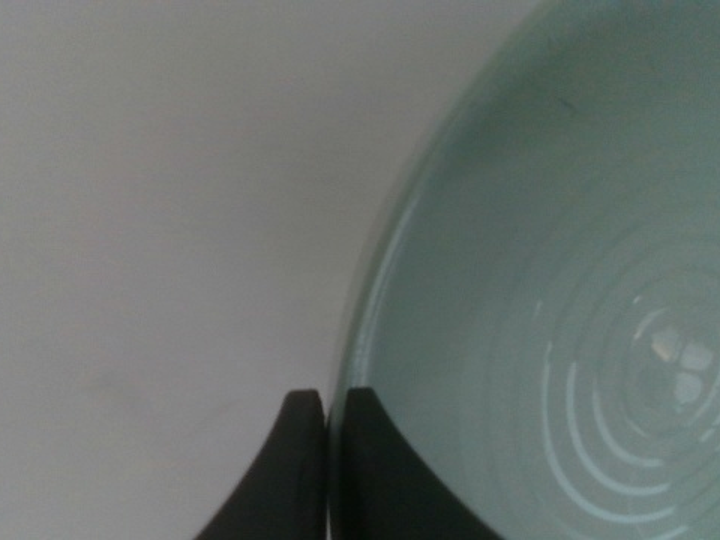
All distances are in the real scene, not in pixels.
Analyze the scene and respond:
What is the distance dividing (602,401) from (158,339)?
0.491 feet

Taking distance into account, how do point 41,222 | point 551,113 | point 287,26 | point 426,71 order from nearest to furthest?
1. point 551,113
2. point 41,222
3. point 287,26
4. point 426,71

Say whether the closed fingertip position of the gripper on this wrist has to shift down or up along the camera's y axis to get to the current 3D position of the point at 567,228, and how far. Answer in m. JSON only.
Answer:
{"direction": "up", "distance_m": 0.039}

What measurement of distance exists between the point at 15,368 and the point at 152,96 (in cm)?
10.3

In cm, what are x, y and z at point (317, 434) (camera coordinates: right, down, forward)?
(-0.6, 2.4, 10.1)

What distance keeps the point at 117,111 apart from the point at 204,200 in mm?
42

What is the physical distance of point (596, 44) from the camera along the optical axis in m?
0.130

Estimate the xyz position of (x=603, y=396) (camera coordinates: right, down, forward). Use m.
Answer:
(0.051, 0.027, 0.148)

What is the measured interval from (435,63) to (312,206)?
0.080 m

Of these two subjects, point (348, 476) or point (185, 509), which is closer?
point (348, 476)

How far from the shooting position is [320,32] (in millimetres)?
261

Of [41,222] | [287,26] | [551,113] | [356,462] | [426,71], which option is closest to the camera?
[356,462]

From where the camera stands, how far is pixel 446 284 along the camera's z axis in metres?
0.132

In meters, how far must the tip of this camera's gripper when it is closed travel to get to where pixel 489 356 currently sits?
0.037

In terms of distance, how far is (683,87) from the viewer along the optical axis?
137 millimetres

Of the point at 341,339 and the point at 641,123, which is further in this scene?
the point at 341,339

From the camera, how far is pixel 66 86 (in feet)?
0.728

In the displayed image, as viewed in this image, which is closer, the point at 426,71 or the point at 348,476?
the point at 348,476

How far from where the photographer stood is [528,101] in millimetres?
129

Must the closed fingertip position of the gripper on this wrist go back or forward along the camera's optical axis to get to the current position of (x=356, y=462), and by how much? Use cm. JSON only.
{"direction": "back", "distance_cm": 2.7}

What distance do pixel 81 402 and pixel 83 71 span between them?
0.367ft

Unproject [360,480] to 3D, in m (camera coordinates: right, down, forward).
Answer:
(0.000, 0.027, 0.089)

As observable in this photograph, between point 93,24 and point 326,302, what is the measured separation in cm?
12.8

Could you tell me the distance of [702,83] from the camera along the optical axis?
13.9 centimetres

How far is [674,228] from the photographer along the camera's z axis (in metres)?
0.146

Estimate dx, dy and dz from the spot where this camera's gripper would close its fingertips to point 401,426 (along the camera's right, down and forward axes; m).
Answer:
(0.012, -0.001, 0.014)

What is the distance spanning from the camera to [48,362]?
0.221 m
